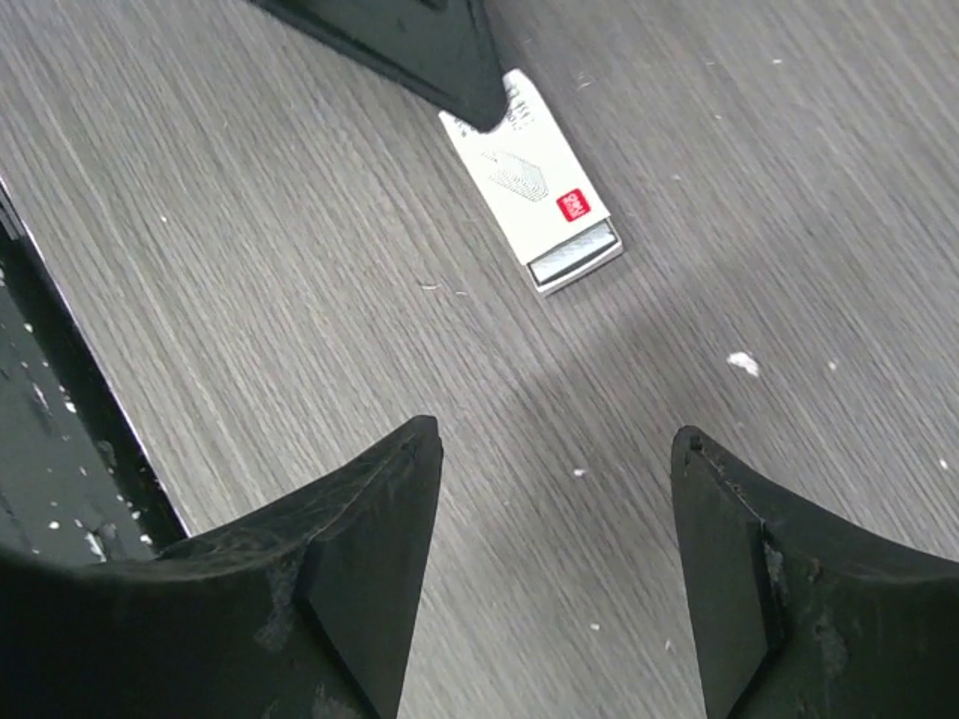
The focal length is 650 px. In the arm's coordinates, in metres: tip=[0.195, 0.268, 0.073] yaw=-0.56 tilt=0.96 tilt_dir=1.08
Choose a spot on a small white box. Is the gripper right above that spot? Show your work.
Small white box: at (520, 161)
Where the gripper would land: (573, 428)
Gap right in the image ≈ -0.015 m
Gap up in the image ≈ 0.083 m
Image right, in the arm's axes = (cos(yaw), sin(yaw)) = (cos(-0.56), sin(-0.56)) = (0.847, -0.531)
Image up, in the arm's axes = (-sin(yaw), cos(yaw)) = (0.531, 0.847)
Move = gap right × image right + gap up × image up = -0.015 × (0.847, -0.531) + 0.083 × (0.531, 0.847) = (0.031, 0.078) m
New position = tip + move = (0.195, 0.268) + (0.031, 0.078) = (0.226, 0.346) m
Length of the move = √(0.031² + 0.078²) = 0.084 m
Lined up (within 0.02 m)? 0.084 ≥ 0.02, so no
